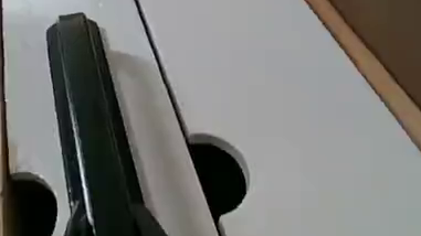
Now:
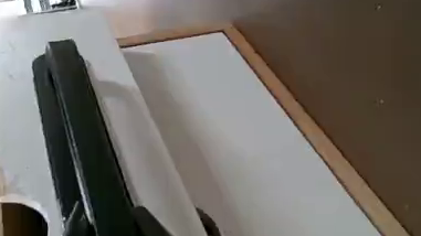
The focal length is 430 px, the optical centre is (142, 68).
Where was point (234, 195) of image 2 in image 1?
[267, 128]
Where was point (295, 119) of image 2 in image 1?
[343, 46]
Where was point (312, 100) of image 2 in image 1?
[365, 24]
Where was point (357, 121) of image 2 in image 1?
out of view
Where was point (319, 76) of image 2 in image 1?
out of view
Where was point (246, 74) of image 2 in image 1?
out of view
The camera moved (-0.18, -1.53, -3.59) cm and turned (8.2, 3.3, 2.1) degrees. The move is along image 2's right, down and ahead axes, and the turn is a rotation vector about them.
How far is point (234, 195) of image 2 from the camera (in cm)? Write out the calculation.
Same point in image 1: (267, 128)
Lens distortion: small
Without the rotation = (267, 128) rotated by (-8.2, -3.3, -2.1) degrees = (247, 187)
Parallax in x = 247 − 234 = 13 px
Pixels from centre = 247 − 142 = 105 px
Depth = (focal length × move right − pixels from centre × move ahead) ÷ parallax = (430 × (-0.18) − 105 × (-3.59)) ÷ 13 = (-77.4 − (-376.95)) ÷ 13 = 299.55 ÷ 13 = 23.0 cm
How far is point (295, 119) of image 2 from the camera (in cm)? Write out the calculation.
Same point in image 1: (343, 46)
Lens distortion: small
Without the rotation = (343, 46) rotated by (-8.2, -3.3, -2.1) degrees = (314, 101)
Parallax in x = 314 − 295 = 19 px
Pixels from centre = 314 − 142 = 172 px
Depth = (focal length × move right − pixels from centre × move ahead) ÷ parallax = (430 × (-0.18) − 172 × (-3.59)) ÷ 19 = (-77.4 − (-617.48)) ÷ 19 = 540.08 ÷ 19 = 28.4 cm
